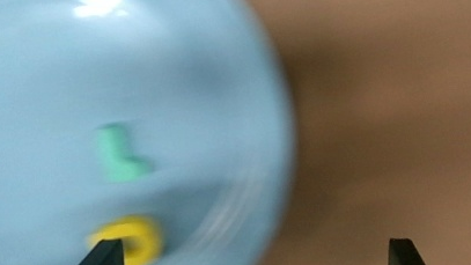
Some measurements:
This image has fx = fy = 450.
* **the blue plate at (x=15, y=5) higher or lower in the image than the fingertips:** Higher.
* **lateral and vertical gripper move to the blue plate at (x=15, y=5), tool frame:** Left: 10 cm; up: 9 cm.
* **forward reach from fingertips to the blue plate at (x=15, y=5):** 2 cm.
